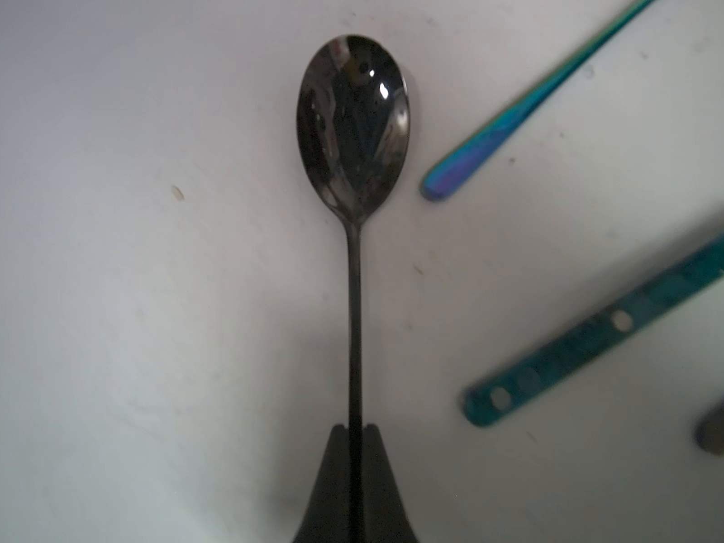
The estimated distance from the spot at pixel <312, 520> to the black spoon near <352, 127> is 98 mm.
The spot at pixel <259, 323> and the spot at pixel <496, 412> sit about 82 mm from each other.
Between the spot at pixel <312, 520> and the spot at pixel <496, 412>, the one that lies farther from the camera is the spot at pixel <496, 412>.
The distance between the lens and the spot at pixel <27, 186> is 109 mm.
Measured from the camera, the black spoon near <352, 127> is 99 mm away.
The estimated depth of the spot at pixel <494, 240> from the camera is 112 mm.
